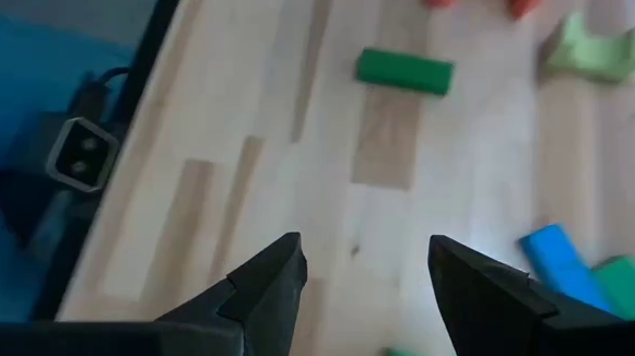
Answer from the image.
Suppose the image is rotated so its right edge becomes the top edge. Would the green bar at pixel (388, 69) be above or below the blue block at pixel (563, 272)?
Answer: Below
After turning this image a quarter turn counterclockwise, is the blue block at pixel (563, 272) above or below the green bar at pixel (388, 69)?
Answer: Above
